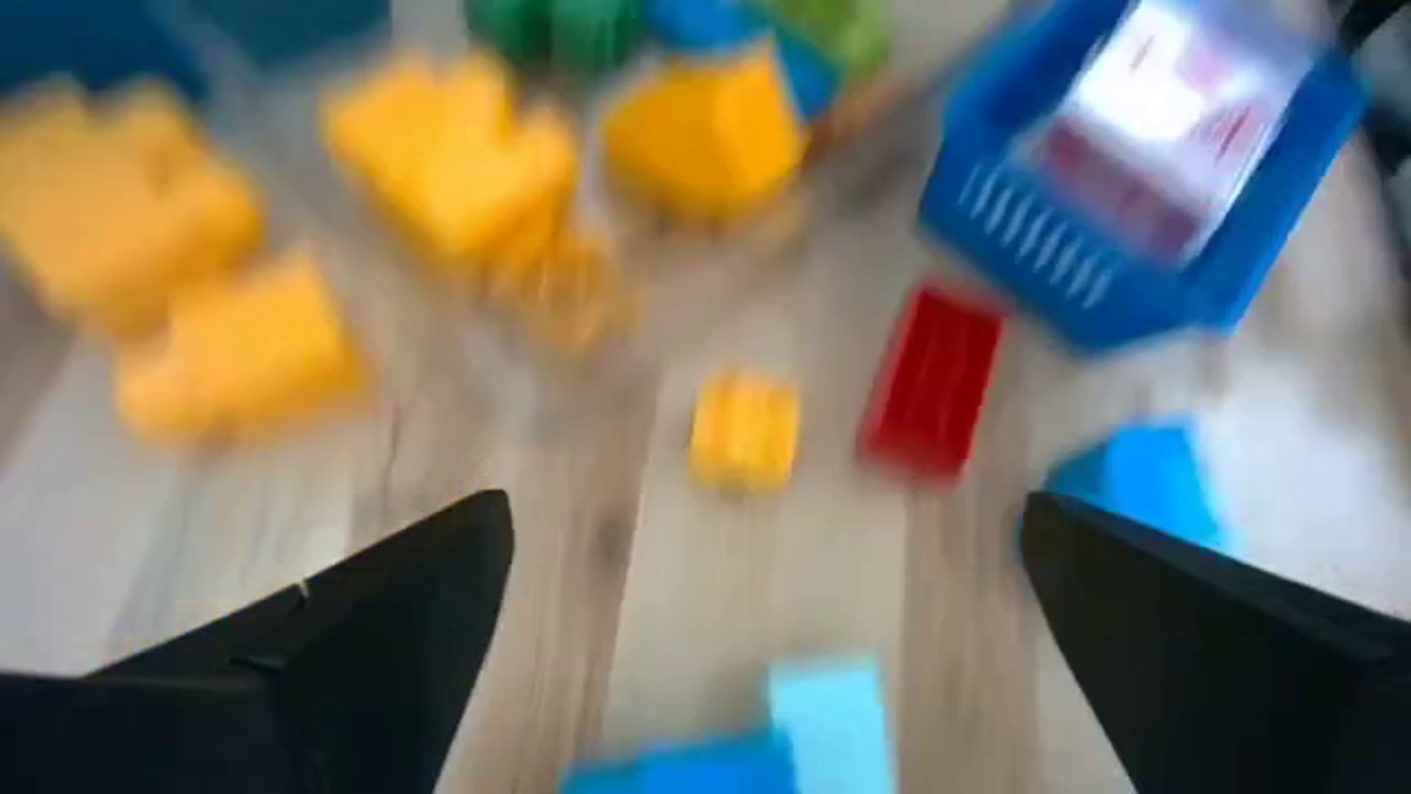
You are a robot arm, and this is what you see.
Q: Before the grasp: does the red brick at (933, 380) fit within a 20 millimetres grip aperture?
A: nope
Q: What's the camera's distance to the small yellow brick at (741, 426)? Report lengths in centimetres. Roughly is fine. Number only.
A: 22
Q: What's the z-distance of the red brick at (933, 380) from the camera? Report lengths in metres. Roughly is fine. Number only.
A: 0.24
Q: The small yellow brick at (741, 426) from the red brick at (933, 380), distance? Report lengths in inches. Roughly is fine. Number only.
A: 3
